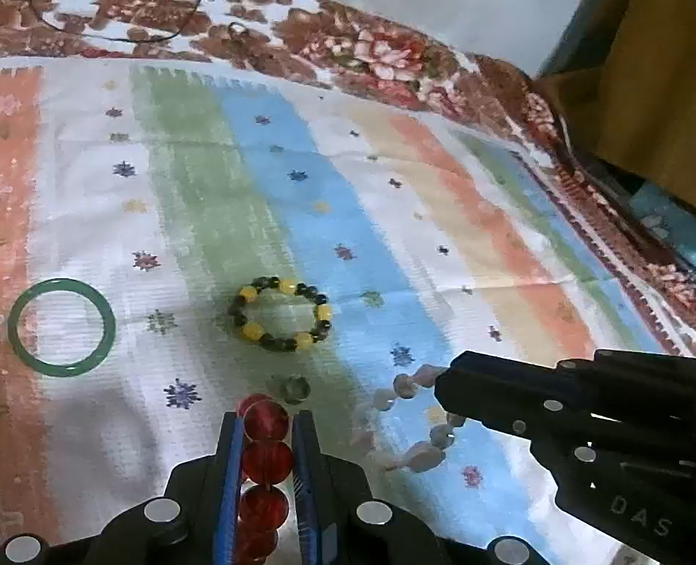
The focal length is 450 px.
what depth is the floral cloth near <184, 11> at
68.3 cm.
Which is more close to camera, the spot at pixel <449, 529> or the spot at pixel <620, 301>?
The spot at pixel <449, 529>.
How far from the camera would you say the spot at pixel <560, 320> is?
56.5 cm.
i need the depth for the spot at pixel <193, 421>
25.2 cm.
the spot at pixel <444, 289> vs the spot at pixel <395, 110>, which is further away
The spot at pixel <395, 110>.
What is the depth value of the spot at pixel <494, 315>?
49.2 cm.
